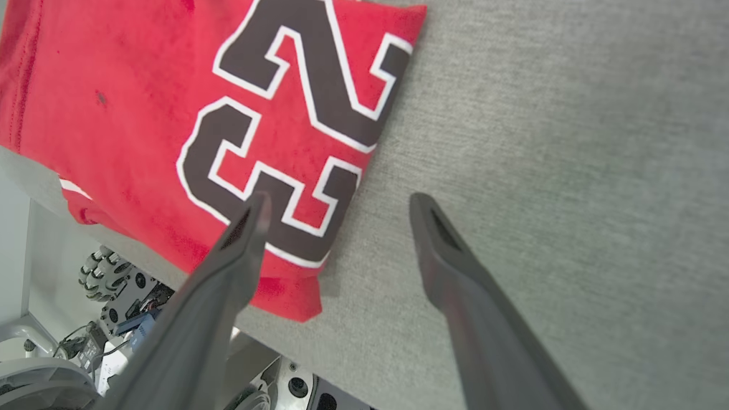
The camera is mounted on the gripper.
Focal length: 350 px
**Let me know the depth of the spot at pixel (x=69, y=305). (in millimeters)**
833

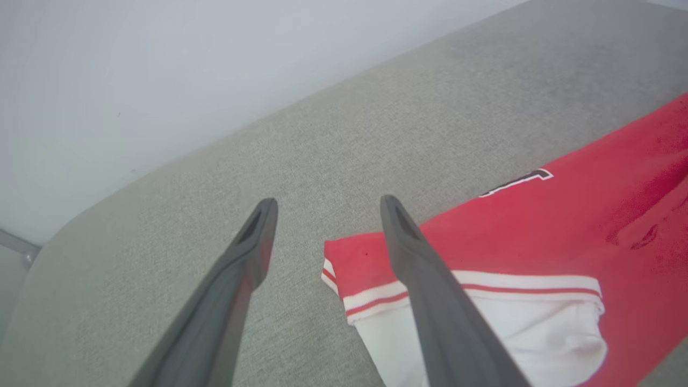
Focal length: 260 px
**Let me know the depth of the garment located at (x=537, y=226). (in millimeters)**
207

